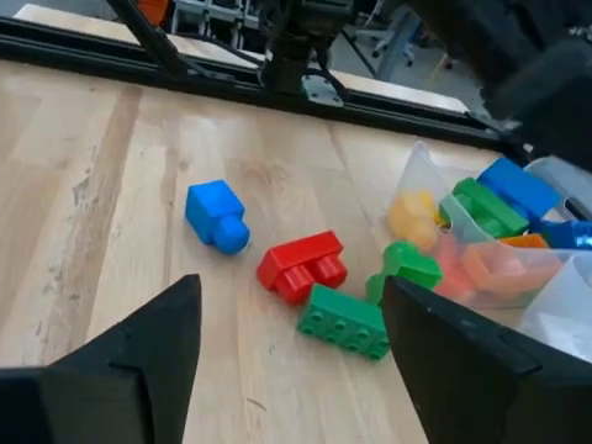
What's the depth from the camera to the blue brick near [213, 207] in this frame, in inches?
about 12.0 in
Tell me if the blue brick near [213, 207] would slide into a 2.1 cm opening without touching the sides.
no
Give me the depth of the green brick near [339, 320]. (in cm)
about 26.3 cm
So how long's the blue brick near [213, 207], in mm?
about 63 mm
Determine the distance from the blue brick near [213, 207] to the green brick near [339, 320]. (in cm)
about 12.3 cm
